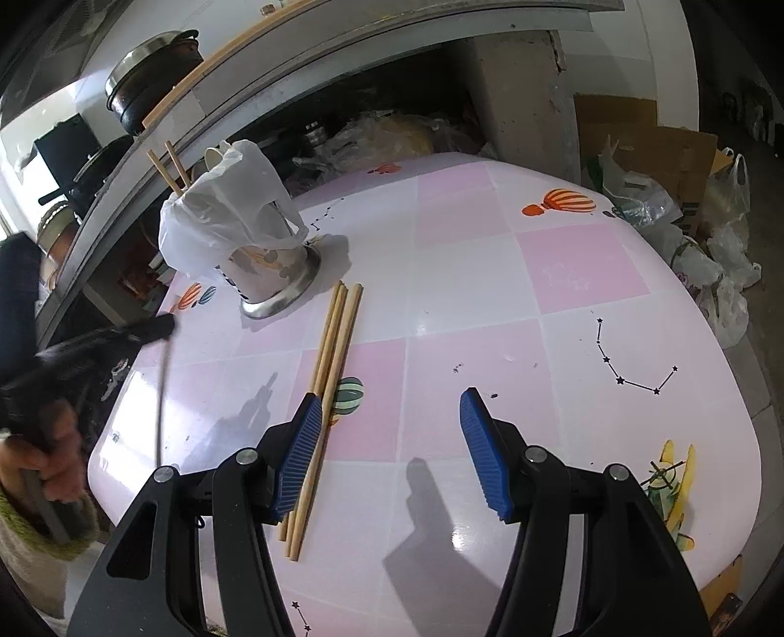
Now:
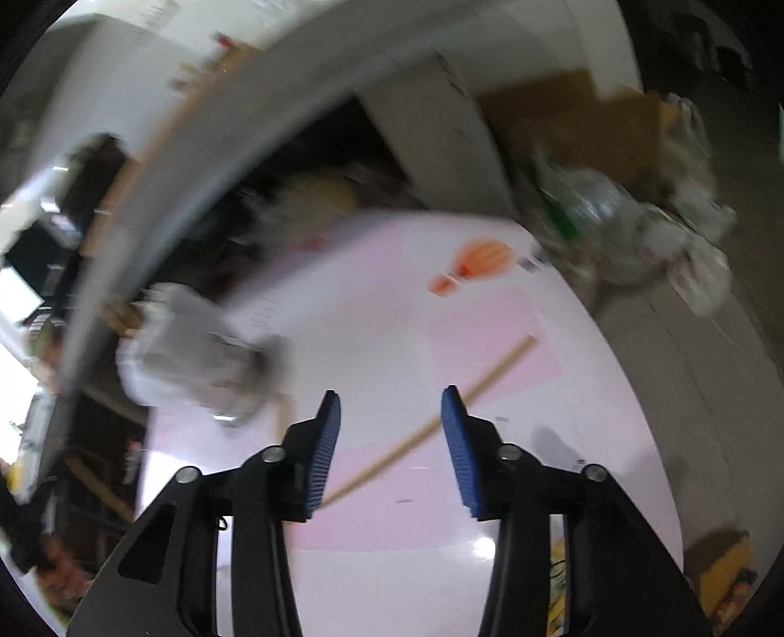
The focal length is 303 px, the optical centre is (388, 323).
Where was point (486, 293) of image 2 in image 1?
[574, 224]
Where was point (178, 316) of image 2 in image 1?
[247, 163]
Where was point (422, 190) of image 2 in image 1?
[507, 143]
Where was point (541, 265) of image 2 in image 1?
[622, 220]
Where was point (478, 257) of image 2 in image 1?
[567, 202]
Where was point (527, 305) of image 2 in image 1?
[613, 240]
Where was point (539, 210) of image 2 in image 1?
hidden
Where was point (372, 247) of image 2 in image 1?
[454, 178]
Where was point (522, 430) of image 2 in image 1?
[616, 337]
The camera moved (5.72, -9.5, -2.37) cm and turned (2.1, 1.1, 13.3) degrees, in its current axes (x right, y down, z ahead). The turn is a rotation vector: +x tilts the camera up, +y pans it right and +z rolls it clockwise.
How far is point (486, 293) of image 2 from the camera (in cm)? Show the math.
In image 1: (574, 224)
Lens distortion: too large to triangulate
Depth ~ 26.7 cm
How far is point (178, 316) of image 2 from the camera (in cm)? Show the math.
In image 1: (247, 163)
Lens distortion: too large to triangulate
Depth ~ 25.2 cm
